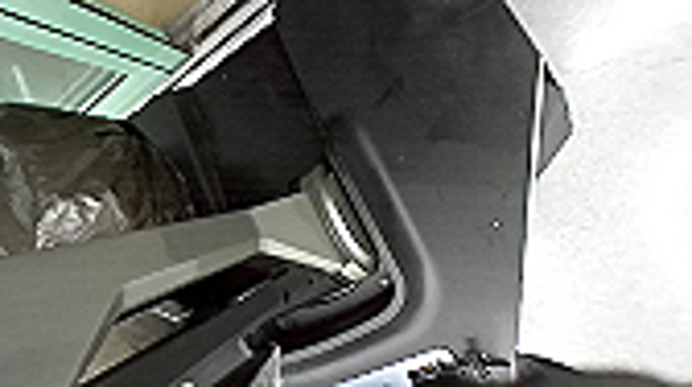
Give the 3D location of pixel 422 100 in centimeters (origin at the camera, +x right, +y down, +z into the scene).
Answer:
(8.4, -10.2, 40.5)

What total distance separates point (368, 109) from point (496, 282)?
22.7 cm

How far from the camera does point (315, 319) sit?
441mm

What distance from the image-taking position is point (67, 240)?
31.1 centimetres

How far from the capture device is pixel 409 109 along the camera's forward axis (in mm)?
408

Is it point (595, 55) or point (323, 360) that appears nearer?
point (323, 360)

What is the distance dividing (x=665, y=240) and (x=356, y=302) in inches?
21.76

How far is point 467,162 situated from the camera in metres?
0.384

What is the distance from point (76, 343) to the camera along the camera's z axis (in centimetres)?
14.1

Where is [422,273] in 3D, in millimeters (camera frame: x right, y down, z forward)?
(79, 82, 382)

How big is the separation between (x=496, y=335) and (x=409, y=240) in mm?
123

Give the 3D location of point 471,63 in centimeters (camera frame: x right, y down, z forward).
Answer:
(13.3, -13.7, 39.2)

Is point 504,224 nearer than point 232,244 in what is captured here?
No

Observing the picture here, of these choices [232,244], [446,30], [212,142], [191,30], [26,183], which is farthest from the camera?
[191,30]

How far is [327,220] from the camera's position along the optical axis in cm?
33.7

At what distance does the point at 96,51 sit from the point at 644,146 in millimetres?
995

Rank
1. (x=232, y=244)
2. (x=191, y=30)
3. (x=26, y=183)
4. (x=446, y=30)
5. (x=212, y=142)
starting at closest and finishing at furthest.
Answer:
(x=232, y=244) < (x=26, y=183) < (x=446, y=30) < (x=212, y=142) < (x=191, y=30)

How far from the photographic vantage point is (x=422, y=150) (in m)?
0.399

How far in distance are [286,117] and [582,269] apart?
0.569 meters

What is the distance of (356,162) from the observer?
41.9cm

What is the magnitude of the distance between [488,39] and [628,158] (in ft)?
1.358

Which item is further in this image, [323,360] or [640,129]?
[640,129]

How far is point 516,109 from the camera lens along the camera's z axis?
374 millimetres
